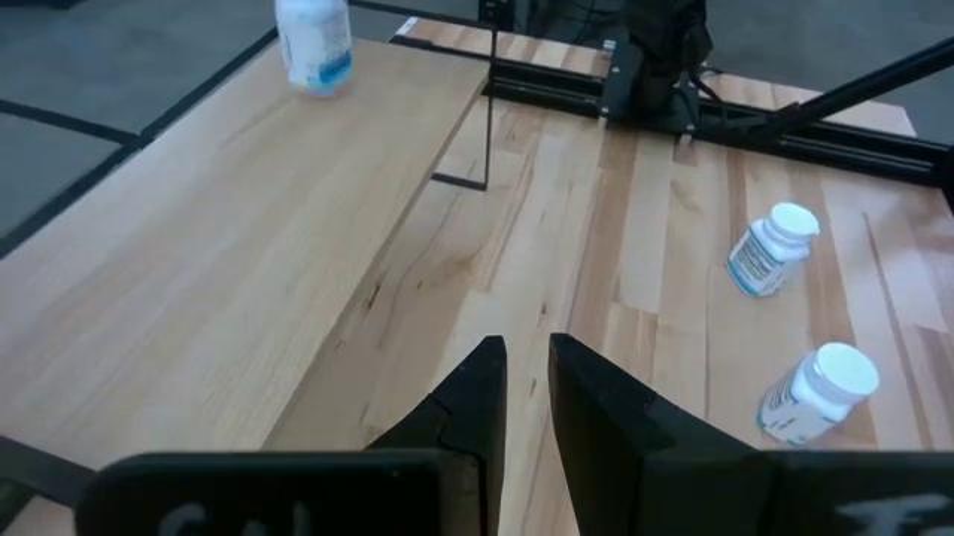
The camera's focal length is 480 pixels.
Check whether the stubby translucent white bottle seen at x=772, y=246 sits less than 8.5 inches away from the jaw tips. no
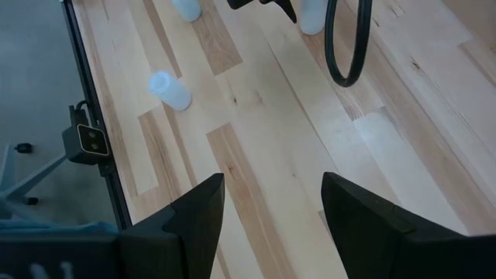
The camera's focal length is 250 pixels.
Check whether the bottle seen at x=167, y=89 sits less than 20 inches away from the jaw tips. yes
